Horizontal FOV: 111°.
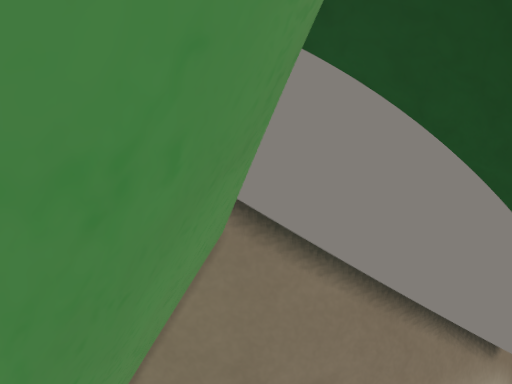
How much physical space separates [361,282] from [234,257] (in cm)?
86.3

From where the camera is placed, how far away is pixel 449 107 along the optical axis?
2.34 meters

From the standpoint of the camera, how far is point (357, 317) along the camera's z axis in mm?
1464

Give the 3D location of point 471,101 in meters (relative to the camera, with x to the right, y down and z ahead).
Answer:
(2.401, -1.008, 2.121)

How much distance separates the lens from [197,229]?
0.59 metres

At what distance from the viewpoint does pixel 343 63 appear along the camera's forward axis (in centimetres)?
267.0

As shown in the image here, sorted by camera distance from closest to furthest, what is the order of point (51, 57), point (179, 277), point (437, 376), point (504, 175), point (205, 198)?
point (51, 57)
point (205, 198)
point (179, 277)
point (437, 376)
point (504, 175)

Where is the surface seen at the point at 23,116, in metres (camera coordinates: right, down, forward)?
(-0.083, -0.027, 0.065)

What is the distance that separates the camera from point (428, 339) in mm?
1483

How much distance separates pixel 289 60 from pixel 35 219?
1.599 ft

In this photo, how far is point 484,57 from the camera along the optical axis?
5.577 feet

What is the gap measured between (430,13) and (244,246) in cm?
270.2

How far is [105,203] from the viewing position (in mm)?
156

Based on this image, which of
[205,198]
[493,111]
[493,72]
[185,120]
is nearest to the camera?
[185,120]

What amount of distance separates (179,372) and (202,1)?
4.822 ft

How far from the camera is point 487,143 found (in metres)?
2.32

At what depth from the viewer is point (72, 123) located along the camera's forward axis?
9.3cm

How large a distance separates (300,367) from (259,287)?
538mm

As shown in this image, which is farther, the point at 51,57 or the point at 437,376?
the point at 437,376

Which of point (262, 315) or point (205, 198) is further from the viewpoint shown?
point (262, 315)

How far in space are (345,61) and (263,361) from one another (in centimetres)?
296.1

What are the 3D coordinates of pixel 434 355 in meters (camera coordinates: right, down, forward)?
(1.378, 1.263, 1.427)

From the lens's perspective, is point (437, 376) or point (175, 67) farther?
point (437, 376)
